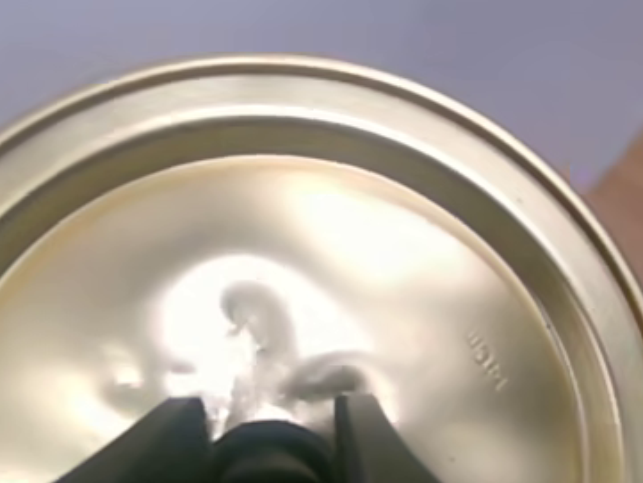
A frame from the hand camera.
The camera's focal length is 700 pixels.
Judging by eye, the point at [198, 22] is 212 mm from the camera.
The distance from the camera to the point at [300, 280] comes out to 156 mm.
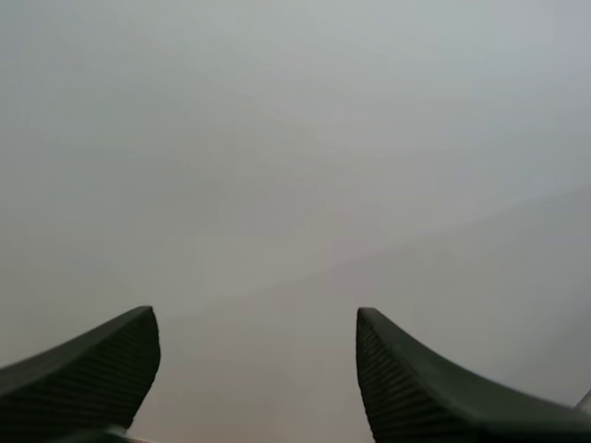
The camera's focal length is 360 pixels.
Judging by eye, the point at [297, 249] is 369 mm from the camera.
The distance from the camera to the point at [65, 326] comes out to 436 mm.
